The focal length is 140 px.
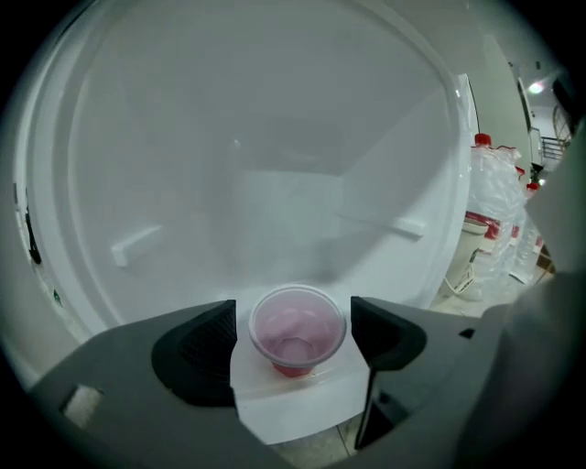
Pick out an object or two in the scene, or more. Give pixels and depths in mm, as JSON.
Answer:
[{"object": "cup", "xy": [296, 336], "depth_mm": 96}]

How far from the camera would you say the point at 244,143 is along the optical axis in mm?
162

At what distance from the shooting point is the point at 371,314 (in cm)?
7.1

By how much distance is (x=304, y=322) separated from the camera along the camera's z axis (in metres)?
0.10

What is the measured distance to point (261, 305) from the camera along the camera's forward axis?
0.313 ft

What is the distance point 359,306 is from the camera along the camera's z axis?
0.08 meters

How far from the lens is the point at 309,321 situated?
0.10 metres

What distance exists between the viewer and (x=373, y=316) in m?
0.07
